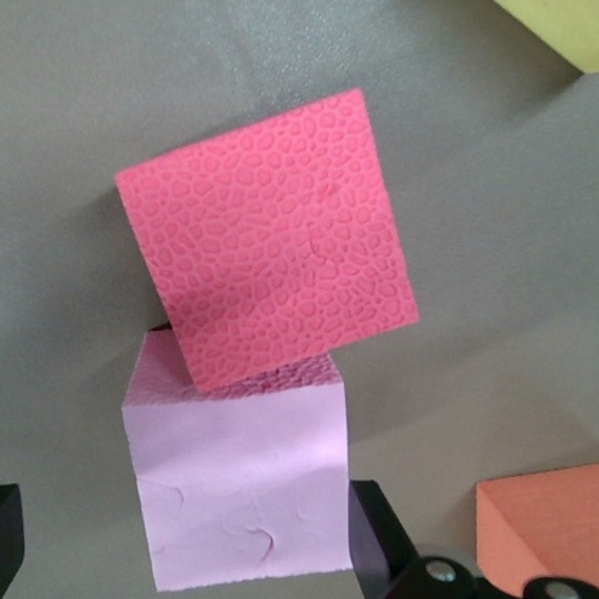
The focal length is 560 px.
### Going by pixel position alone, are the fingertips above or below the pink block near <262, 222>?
below

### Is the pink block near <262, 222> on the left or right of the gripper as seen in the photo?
right

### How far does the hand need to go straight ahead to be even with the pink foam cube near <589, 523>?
30 millimetres

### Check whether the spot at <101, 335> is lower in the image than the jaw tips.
no

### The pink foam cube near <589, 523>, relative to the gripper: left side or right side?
right

